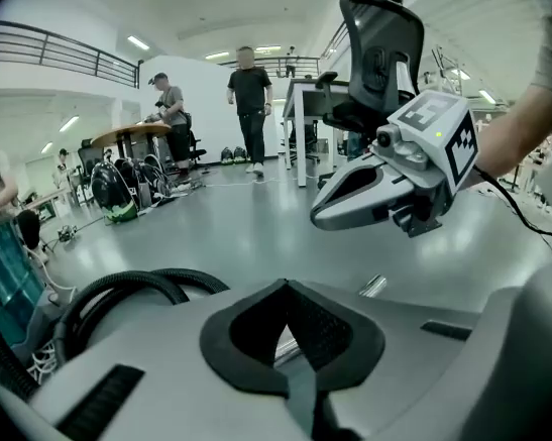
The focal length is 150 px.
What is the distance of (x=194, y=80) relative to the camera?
2656mm

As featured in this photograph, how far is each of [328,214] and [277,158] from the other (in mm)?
3848

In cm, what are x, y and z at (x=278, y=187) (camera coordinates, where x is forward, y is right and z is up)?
(120.9, 1.5, 26.9)

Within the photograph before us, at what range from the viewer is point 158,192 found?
1.075 metres

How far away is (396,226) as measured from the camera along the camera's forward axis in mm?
528

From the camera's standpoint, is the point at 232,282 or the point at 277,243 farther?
the point at 277,243

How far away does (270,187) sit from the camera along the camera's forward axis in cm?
122.6

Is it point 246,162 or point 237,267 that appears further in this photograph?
point 246,162

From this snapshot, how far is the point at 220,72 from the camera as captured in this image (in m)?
2.697

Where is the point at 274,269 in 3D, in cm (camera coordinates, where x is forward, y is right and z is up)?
(42.2, -0.3, -13.9)

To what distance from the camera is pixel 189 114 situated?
1806mm

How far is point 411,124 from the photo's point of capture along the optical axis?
10.8 cm

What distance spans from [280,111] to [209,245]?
5528mm

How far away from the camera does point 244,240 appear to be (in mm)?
567

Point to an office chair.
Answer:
[381, 41]

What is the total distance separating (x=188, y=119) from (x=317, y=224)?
2556 millimetres

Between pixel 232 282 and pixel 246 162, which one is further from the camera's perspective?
pixel 246 162

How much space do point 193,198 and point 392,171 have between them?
4.279 ft
